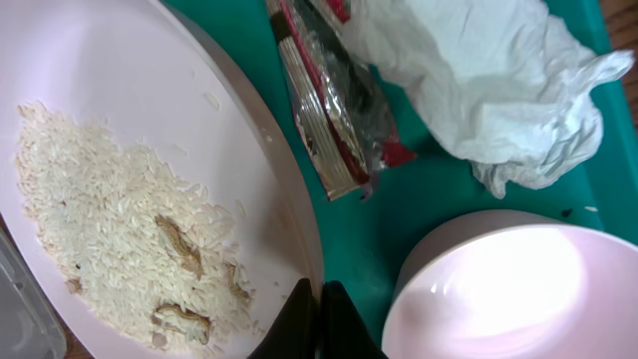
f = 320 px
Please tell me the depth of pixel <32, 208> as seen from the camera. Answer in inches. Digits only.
5.6
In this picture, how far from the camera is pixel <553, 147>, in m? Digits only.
0.133
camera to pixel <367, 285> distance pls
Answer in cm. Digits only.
19.0
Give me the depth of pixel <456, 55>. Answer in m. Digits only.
0.106
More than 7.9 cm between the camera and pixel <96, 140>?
Yes.
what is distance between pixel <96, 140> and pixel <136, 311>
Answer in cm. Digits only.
7.3
